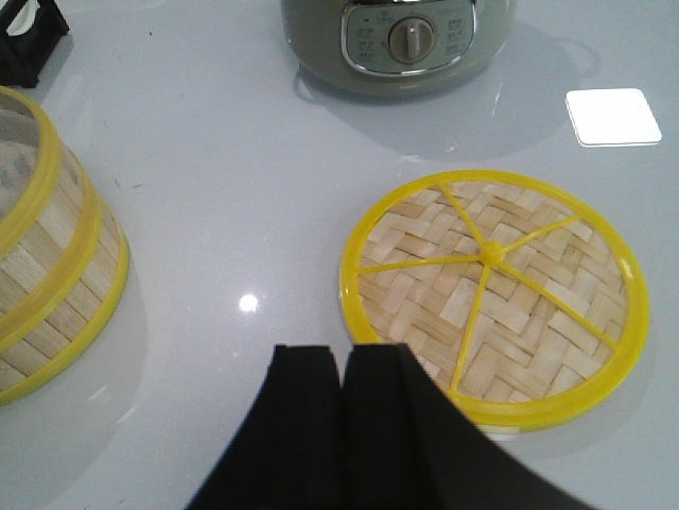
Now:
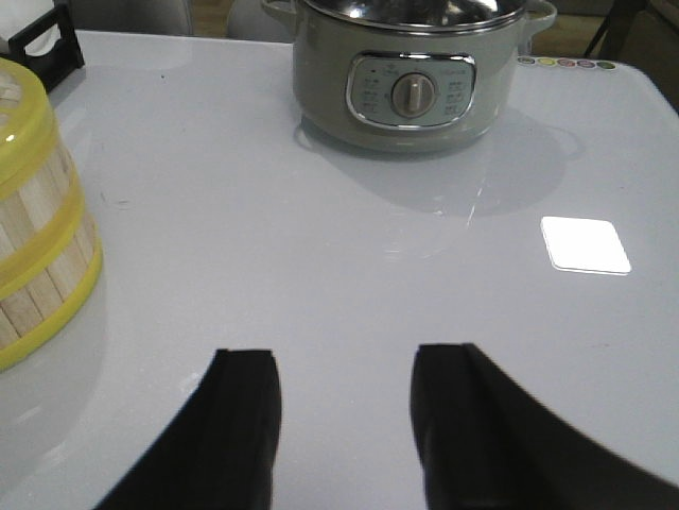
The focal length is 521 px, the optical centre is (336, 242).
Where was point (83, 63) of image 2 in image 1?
[67, 28]
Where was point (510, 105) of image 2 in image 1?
[518, 18]
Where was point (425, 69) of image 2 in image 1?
[421, 12]
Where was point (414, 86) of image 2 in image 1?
[411, 31]
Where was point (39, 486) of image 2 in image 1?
[114, 474]
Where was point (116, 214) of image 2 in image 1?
[132, 199]
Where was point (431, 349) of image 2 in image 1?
on the gripper
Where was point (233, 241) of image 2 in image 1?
[248, 217]
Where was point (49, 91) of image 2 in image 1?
[41, 67]
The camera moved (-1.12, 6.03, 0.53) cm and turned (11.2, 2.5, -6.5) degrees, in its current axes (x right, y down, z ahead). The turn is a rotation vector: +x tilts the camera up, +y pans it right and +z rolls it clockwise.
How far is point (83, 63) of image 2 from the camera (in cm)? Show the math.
Same point in image 1: (67, 28)
Lens distortion: small
Corrected for the turn = (67, 28) rotated by (-11.2, -2.5, 6.5) degrees = (75, 108)
Parallax in y = 108 - 63 = 45 px
Pixels from centre = 108 - 242 = -134 px
Depth = (focal length × move down - pixels from centre × move ahead) / parallax = (521 × 6.03 - (-134) × 0.53) / 45 = (3141.63 - (-71.02)) / 45 = 3212.65 / 45 = 71.4 cm
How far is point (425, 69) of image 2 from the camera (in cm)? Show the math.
Same point in image 1: (421, 12)
Lens distortion: small
Corrected for the turn = (421, 12) rotated by (-11.2, -2.5, 6.5) degrees = (412, 135)
Parallax in y = 135 - 69 = 66 px
Pixels from centre = 135 - 242 = -107 px
Depth = (focal length × move down - pixels from centre × move ahead) / parallax = (521 × 6.03 - (-107) × 0.53) / 66 = (3141.63 - (-56.71)) / 66 = 3198.34 / 66 = 48.5 cm
